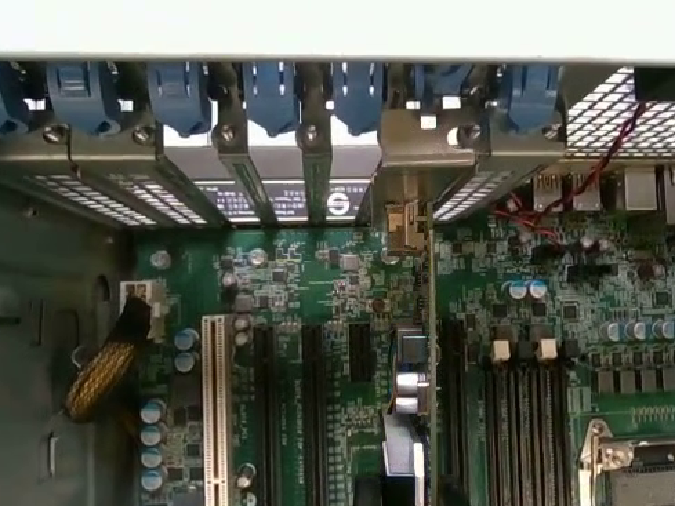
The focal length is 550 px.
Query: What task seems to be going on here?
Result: Assembling or servicing a computer.
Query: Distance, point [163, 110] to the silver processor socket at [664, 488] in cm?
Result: 25.9 cm
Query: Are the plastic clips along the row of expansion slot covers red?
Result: No, they're blue.
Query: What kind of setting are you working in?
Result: I'm looking into an open metal computer case with a green circuit board inside.
